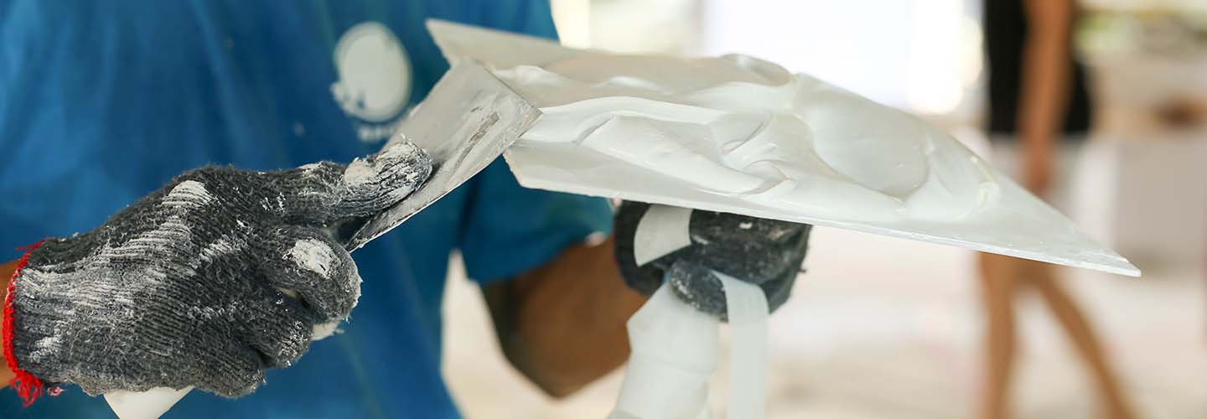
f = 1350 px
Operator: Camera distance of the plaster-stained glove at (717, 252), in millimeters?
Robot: 716 mm
